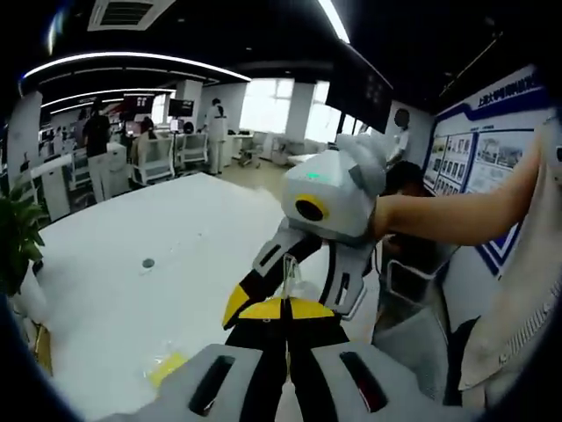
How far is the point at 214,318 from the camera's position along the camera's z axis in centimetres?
33.7

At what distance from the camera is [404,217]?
0.198m

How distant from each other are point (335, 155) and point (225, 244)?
525 mm

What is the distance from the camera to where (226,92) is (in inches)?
201.85

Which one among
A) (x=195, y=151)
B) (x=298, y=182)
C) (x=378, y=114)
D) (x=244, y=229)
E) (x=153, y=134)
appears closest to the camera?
(x=298, y=182)

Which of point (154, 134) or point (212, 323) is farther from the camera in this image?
point (154, 134)

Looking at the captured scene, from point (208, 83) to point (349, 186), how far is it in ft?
24.263

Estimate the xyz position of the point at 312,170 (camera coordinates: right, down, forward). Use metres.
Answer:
(0.020, -0.030, 0.131)

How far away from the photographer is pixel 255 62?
349.8cm

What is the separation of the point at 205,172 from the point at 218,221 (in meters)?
3.255

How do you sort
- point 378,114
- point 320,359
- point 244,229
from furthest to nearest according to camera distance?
point 378,114 > point 244,229 > point 320,359

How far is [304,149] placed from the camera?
4.770m

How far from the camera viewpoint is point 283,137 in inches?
191.53

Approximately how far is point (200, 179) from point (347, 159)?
1.138 metres

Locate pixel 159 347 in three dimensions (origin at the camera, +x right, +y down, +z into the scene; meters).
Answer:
(-0.248, 0.269, 0.228)

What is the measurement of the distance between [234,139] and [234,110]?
68.06 inches

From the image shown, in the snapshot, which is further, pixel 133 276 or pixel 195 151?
pixel 195 151

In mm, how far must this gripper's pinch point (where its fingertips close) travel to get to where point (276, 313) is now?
39

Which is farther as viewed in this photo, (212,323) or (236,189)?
(236,189)

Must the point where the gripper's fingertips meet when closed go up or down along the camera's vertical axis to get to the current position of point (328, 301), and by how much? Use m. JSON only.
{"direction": "down", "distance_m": 0.024}

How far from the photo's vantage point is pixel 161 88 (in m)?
4.356

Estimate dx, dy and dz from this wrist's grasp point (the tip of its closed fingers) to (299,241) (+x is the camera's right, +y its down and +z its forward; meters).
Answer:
(0.016, -0.022, 0.050)

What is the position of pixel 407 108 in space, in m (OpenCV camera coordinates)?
(2.896, -2.428, 3.206)

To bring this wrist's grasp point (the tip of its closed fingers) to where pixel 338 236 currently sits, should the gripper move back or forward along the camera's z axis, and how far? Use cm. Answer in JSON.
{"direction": "forward", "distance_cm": 3.0}

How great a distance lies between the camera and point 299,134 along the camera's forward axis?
4807mm

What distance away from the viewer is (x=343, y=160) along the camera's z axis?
13.0cm

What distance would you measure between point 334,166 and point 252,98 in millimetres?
6015
